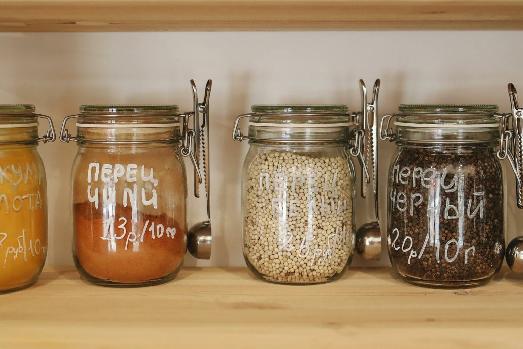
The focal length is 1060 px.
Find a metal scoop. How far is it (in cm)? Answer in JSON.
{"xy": [522, 175], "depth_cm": 100.5}
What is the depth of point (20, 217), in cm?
94.8
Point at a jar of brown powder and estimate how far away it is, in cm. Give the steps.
Location: (130, 192)
Edges: (128, 285), (133, 105)
Size in pixels = √((133 - 128)² + (285 - 105)²) = 180 px
True size ≈ 16.3 cm
Distance = focal length × true size / size in pixels = 1060 × 16.3 / 180 = 96.0 cm
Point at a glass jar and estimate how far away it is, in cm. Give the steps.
Location: (445, 195)
Edges: (443, 106), (447, 286)
Size in pixels = √((447 - 443)² + (286 - 106)²) = 180 px
True size ≈ 16.2 cm
Distance = focal length × true size / size in pixels = 1060 × 16.2 / 180 = 95.4 cm
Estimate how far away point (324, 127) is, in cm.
97.3
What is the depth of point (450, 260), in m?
0.951
